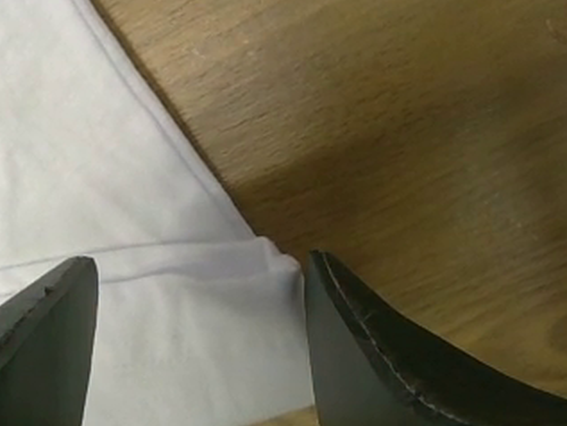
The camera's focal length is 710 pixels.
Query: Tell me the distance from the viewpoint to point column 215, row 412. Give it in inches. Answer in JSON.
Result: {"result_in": 7.6}
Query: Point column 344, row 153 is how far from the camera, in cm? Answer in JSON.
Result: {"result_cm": 16.7}
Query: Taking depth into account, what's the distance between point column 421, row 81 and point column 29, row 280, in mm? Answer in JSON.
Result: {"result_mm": 116}
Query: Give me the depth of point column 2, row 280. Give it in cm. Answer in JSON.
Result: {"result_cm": 19.4}
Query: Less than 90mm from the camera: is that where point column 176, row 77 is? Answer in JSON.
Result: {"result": false}
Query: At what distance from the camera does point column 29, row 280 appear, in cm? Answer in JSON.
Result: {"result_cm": 19.2}
